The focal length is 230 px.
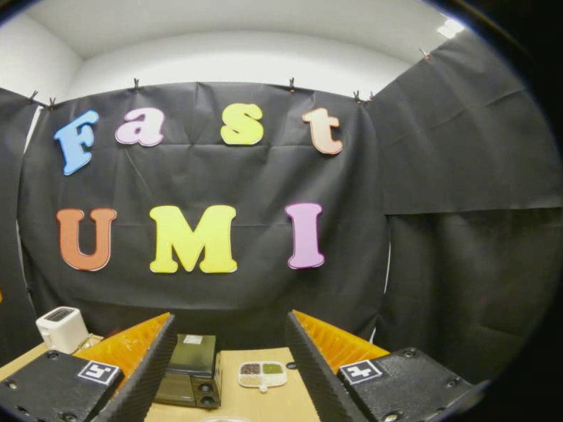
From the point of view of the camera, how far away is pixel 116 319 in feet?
2.10

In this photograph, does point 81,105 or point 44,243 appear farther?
point 81,105

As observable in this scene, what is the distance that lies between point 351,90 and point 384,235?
998mm

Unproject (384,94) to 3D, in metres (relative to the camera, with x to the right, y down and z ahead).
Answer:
(0.610, -0.709, 0.986)

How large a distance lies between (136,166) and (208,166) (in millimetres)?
316

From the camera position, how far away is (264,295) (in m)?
0.85

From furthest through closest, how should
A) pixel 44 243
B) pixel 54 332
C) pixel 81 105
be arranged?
pixel 81 105 → pixel 44 243 → pixel 54 332

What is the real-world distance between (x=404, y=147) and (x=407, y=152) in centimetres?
3.2

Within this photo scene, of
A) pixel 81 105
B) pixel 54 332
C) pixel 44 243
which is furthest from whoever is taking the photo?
pixel 81 105

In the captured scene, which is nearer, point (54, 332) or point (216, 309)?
point (54, 332)

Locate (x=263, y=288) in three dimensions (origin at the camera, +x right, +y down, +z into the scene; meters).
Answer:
(-0.060, 0.347, 0.849)

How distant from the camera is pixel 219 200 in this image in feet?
2.88

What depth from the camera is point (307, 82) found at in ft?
3.70

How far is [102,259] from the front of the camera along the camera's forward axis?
67.9 cm

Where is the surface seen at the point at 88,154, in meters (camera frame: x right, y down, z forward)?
(-0.829, -0.315, 0.701)

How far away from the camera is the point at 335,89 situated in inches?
46.04

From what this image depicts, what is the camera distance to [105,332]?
605 millimetres

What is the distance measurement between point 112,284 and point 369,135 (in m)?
1.48

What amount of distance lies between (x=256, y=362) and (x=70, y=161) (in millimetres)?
1225

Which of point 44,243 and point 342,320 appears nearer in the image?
point 44,243

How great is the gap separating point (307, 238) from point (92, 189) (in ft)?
3.14

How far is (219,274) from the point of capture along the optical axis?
0.83m

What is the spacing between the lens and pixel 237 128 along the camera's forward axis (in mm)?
950
